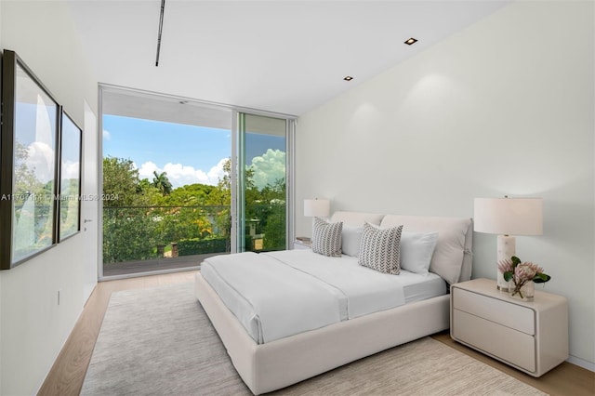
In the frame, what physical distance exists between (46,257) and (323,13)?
2.82 m

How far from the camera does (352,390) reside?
1.85 metres

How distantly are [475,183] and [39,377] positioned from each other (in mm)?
3617

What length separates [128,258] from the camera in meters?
5.51

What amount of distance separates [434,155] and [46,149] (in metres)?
3.29

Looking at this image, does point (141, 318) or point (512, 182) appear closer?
point (512, 182)

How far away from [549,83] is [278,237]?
168 inches

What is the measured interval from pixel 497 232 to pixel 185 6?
9.99 ft

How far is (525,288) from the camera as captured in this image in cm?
207

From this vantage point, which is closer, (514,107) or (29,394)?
(29,394)

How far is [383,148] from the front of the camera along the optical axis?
3734mm

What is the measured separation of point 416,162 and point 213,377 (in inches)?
111

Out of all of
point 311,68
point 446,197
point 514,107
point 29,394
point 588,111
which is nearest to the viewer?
point 29,394

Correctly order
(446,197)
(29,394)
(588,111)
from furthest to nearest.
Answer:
(446,197)
(588,111)
(29,394)

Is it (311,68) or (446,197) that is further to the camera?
(311,68)

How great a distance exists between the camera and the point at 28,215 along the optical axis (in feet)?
5.38

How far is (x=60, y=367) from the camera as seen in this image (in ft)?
6.97

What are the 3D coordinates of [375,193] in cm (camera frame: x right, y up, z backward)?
(102, 5, -387)

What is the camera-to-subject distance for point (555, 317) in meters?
2.00

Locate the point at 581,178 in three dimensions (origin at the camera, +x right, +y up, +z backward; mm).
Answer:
(1999, 134, -2082)

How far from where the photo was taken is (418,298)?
252cm

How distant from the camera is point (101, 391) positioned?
1.85 metres

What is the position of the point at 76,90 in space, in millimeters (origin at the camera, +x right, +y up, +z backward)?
(-2141, 1041, -2869)
